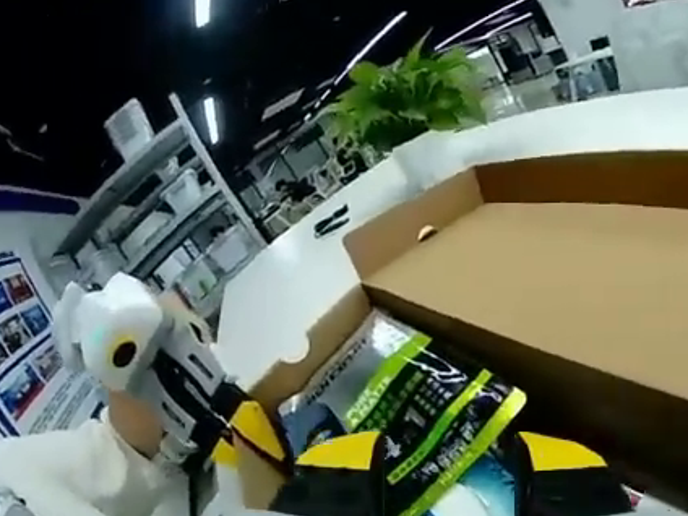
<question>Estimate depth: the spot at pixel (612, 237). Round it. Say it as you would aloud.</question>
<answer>fifteen centimetres</answer>
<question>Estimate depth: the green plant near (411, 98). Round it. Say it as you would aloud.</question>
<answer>sixty-three centimetres</answer>
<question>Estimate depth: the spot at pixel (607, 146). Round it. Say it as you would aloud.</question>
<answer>forty-one centimetres</answer>
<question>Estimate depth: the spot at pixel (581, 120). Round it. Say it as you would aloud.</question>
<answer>sixty-one centimetres</answer>
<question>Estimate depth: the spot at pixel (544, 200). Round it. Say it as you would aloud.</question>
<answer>twenty-five centimetres</answer>
